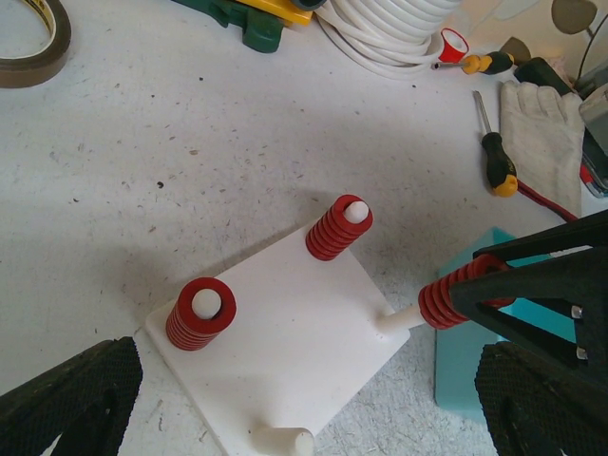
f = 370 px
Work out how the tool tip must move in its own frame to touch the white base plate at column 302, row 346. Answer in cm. It's 0.7 cm left, 11.0 cm down and 12.5 cm forward in the gripper's frame.
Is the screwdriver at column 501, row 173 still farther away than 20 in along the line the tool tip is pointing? Nope
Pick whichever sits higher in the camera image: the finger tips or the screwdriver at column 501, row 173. The screwdriver at column 501, row 173 is higher in the camera image.
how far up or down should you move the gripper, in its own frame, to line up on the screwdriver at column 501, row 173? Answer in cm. The up/down move of the end effector in its own frame that lines it up with the screwdriver at column 501, row 173 is 5.5 cm down.
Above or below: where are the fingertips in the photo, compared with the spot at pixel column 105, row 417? The fingertips appear above the spot at pixel column 105, row 417 in the photo.
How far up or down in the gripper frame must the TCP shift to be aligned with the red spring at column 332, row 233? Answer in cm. The up/down move of the end effector in its own frame that lines it up with the red spring at column 332, row 233 is 4.1 cm down.
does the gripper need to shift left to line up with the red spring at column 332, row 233 Nope
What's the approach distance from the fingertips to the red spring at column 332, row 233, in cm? Approximately 16.2 cm.
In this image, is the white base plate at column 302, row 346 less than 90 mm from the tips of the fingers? Nope
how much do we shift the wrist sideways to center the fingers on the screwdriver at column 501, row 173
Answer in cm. Approximately 22.6 cm right.
